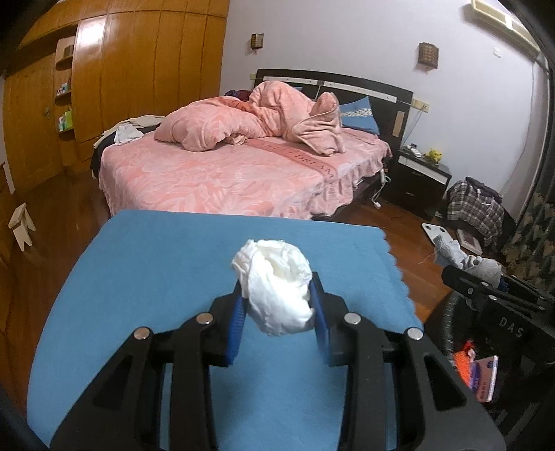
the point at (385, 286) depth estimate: 12.3 inches
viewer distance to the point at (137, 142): 40.2 inches
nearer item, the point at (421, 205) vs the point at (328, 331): the point at (328, 331)
